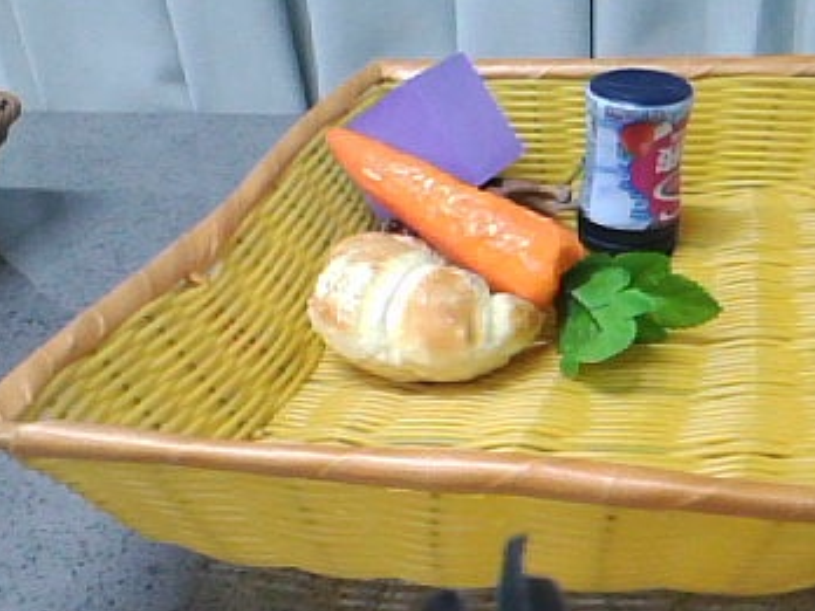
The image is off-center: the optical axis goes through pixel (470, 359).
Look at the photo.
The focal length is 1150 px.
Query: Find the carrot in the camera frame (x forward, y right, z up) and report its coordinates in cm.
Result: [46.8, 1.9, 4.6]
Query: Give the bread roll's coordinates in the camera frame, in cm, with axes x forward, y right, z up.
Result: [42.9, -2.7, 1.8]
